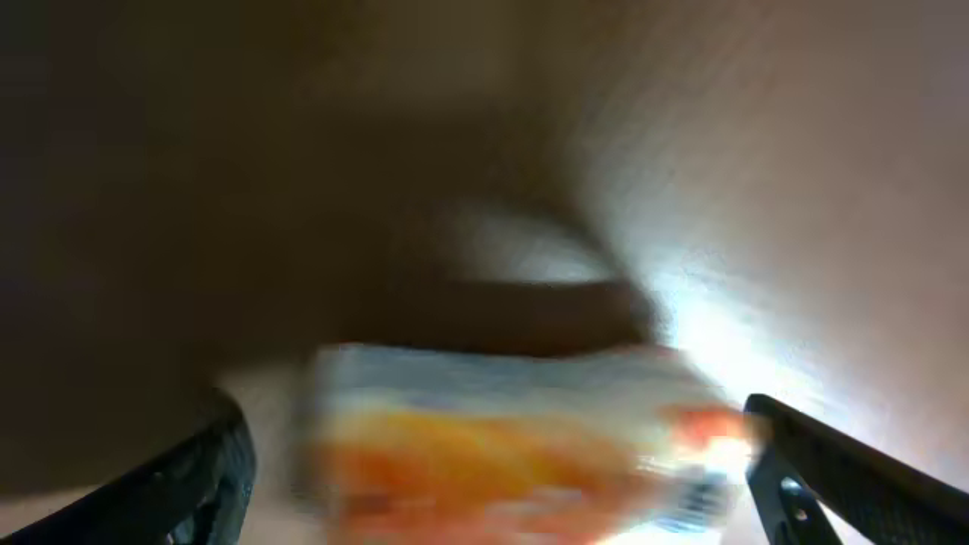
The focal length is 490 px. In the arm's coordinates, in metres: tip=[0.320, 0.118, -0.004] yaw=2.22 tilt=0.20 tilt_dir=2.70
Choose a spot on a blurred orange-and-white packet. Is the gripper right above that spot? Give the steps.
Blurred orange-and-white packet: pixel (500, 441)
Spot straight below the gripper: (479, 450)
Error right in the picture ≈ 0.001 m
Error up in the picture ≈ 0.010 m
Picture right, in the arm's axes = (cos(yaw), sin(yaw)) = (cos(2.22), sin(2.22)) = (-0.605, 0.797)
Picture up, in the arm's axes = (-sin(yaw), cos(yaw)) = (-0.797, -0.605)
Move = error right × picture right + error up × picture up = 0.001 × (-0.605, 0.797) + 0.010 × (-0.797, -0.605) = (-0.009, -0.005) m
Goal = tip + move = (0.320, 0.118) + (-0.009, -0.005) = (0.311, 0.113) m
Distance to move = √((-0.009)² + (-0.005)²) = 0.010 m
Lined up (within 0.02 m)? 0.010 < 0.02, so yes
